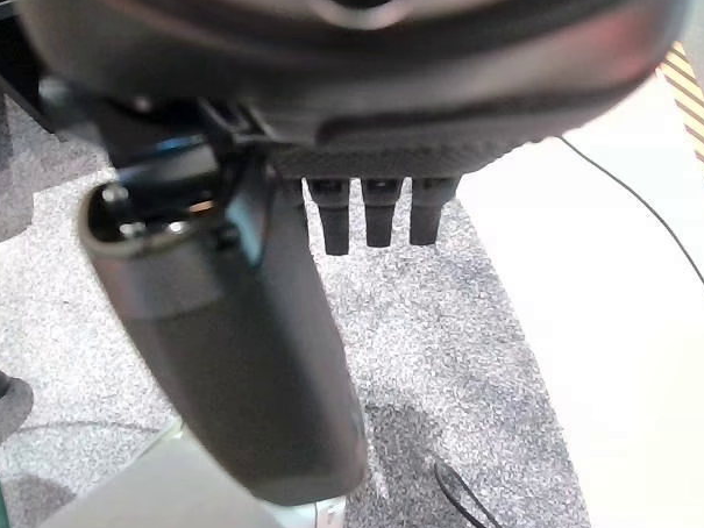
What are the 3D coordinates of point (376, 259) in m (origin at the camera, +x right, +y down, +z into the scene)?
(0.034, -0.006, 0.515)

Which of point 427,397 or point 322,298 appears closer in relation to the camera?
point 322,298

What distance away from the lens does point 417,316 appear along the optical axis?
495 mm

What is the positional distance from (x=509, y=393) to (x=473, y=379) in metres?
0.051

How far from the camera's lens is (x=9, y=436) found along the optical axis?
0.404m

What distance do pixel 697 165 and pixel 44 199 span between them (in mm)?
1058

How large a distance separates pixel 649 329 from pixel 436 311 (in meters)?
0.320

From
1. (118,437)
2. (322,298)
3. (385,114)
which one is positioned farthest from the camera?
(118,437)

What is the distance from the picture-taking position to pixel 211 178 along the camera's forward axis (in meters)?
0.055

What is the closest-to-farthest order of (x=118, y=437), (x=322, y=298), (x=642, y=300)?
(x=322, y=298) → (x=118, y=437) → (x=642, y=300)

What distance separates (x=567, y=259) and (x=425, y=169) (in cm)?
55.7

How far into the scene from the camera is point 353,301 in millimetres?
494

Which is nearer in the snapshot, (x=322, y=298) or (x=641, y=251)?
(x=322, y=298)

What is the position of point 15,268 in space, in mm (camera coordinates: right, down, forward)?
(-458, 6, 460)

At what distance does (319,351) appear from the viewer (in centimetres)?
7.4

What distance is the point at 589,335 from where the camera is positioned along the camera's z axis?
50.6cm

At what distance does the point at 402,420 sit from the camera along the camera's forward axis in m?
0.452

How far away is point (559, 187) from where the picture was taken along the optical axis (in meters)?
0.577

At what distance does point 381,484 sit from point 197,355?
0.454 m

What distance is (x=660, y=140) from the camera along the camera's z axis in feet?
2.059

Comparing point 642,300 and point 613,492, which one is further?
point 642,300

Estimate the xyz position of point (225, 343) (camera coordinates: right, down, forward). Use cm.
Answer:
(-2.2, 1.4, 6.0)

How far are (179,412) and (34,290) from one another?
1.807ft
